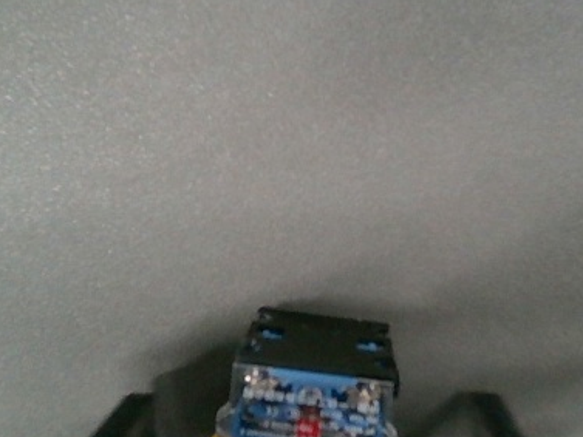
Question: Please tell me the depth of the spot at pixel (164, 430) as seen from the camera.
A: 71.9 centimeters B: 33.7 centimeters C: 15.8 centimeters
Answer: C: 15.8 centimeters

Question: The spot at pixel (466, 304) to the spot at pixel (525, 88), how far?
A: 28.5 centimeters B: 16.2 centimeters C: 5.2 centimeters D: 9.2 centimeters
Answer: C: 5.2 centimeters

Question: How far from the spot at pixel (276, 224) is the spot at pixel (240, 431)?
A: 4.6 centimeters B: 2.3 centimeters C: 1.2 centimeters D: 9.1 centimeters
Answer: A: 4.6 centimeters

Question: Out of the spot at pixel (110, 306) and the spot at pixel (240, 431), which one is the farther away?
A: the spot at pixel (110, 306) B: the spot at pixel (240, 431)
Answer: A: the spot at pixel (110, 306)

